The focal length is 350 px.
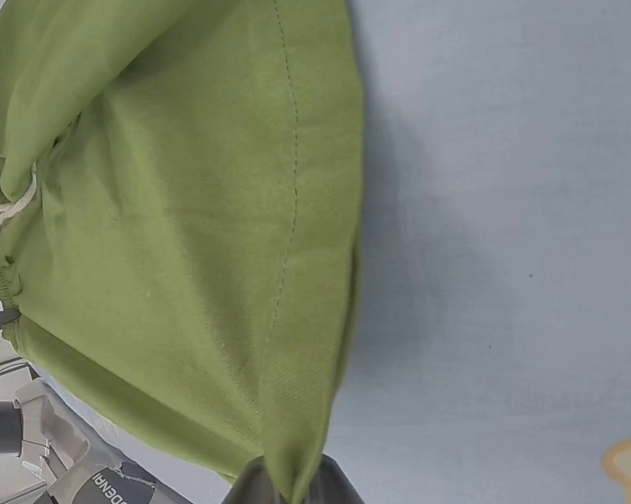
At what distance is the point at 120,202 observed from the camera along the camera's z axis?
0.489 feet

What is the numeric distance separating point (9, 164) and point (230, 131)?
20.5 centimetres

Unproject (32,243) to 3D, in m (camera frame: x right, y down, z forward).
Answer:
(-0.232, -0.011, 0.232)

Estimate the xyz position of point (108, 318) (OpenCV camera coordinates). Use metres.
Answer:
(-0.111, 0.035, 0.165)

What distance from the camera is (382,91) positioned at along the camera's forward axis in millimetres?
87

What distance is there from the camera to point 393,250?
91 millimetres

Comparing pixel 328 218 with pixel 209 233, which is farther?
pixel 209 233

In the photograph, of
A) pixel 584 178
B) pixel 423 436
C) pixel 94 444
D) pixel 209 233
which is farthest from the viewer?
pixel 94 444

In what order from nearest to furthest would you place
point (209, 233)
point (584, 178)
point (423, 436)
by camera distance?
1. point (584, 178)
2. point (423, 436)
3. point (209, 233)

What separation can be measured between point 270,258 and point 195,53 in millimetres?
81

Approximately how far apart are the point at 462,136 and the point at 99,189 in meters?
0.16

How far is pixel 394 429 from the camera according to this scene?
0.316 ft

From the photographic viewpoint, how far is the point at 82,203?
0.556ft

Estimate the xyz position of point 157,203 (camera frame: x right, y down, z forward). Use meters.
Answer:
(-0.060, -0.019, 0.123)

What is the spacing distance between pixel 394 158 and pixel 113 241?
13.8 centimetres

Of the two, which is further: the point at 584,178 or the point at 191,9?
the point at 191,9

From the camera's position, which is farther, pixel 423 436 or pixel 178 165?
pixel 178 165

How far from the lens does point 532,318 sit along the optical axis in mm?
73

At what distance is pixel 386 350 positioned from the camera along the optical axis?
95 millimetres

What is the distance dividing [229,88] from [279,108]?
0.02m

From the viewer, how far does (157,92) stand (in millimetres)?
124

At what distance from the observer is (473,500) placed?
0.274 feet

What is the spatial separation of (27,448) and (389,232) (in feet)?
1.86
